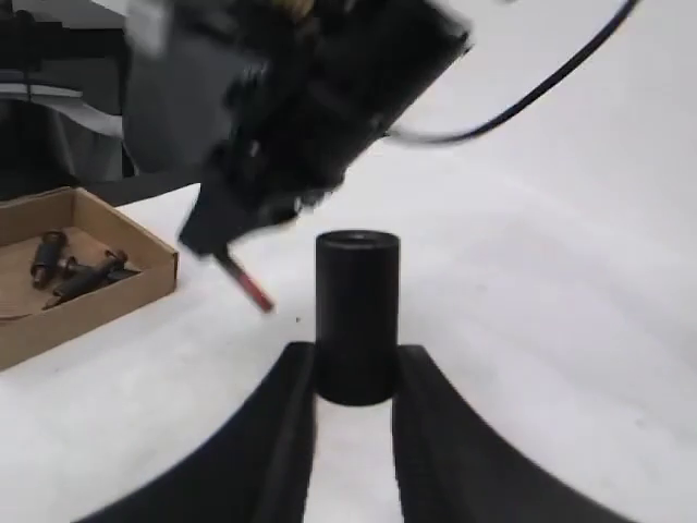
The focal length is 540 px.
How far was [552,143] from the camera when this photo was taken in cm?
78.5

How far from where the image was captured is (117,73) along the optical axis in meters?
1.36

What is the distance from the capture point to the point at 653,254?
2.294 feet

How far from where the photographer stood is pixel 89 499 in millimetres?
303

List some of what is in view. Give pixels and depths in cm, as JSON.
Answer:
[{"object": "cardboard box", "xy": [121, 245], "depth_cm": 50.2}, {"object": "sleeve", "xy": [356, 311], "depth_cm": 11.3}]

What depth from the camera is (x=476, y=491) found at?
6.5cm

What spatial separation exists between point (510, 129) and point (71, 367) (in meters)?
0.67

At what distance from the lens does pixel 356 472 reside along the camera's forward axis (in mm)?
347

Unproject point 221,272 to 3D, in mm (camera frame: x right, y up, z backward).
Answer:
(-121, -33, -511)

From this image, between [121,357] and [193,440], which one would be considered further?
[121,357]

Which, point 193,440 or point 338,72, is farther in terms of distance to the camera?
point 193,440

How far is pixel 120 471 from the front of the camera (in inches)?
12.63

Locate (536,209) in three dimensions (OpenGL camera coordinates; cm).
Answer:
(26.6, 4.1, -76.9)

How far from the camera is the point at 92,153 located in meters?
1.78

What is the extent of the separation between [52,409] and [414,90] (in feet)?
0.99

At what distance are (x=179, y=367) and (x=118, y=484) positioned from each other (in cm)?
9.8

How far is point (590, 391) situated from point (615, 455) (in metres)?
0.06

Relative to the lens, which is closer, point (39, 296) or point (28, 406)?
point (28, 406)
